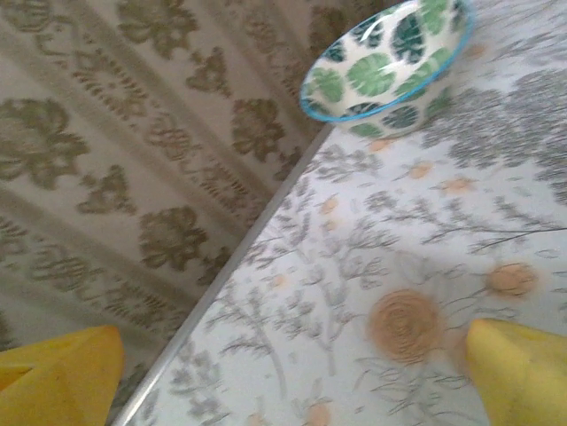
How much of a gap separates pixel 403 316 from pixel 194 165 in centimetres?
23.1

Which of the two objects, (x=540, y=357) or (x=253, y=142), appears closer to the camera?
(x=540, y=357)

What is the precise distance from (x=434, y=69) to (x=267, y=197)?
0.208 meters

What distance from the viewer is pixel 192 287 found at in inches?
14.09

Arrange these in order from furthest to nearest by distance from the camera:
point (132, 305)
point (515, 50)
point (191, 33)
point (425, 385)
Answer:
point (132, 305) → point (191, 33) → point (515, 50) → point (425, 385)

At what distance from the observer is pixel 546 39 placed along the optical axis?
23.4 cm

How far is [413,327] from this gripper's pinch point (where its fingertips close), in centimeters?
10.8

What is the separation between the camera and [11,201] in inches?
9.74

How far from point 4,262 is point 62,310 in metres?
0.059

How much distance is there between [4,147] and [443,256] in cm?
29.5

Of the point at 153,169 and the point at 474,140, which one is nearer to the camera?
the point at 474,140

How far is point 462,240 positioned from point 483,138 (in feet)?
0.247

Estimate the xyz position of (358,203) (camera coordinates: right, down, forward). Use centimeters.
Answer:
(5.1, -0.7, 24.7)

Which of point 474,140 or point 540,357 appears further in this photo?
point 474,140

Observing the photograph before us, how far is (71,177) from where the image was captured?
0.876 ft

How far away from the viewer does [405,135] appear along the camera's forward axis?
0.258 metres

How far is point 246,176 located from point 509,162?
241mm

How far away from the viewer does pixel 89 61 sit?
0.256m

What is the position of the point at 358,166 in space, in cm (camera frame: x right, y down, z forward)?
(5.6, -3.7, 26.9)

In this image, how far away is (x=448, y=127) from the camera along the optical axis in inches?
9.43

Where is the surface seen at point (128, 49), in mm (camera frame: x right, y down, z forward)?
(-125, -130, 271)

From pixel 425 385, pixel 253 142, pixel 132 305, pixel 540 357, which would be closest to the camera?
pixel 540 357

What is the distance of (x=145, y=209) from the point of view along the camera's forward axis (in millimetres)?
309

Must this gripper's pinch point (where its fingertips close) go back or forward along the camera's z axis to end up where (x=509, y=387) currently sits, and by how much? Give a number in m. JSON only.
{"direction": "back", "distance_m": 0.017}

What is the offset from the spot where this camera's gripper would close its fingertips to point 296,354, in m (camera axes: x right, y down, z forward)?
(0.004, 0.050, 0.114)

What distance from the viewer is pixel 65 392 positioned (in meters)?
0.073

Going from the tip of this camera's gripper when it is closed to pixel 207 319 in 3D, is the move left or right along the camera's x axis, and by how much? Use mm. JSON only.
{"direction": "left", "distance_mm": 63}
